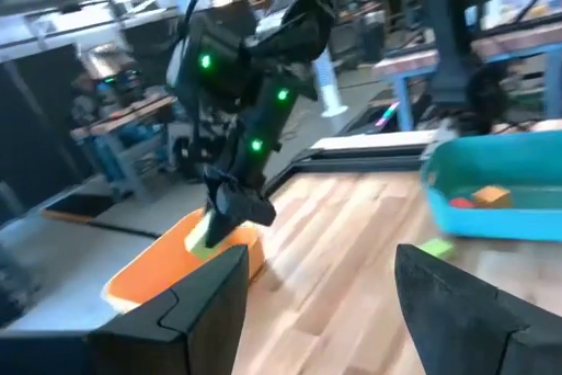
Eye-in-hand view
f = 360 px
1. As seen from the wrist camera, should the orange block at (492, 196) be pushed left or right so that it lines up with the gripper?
left
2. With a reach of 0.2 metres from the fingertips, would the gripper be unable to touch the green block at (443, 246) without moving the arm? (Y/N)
Y
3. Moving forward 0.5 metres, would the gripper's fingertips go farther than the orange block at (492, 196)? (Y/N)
Y
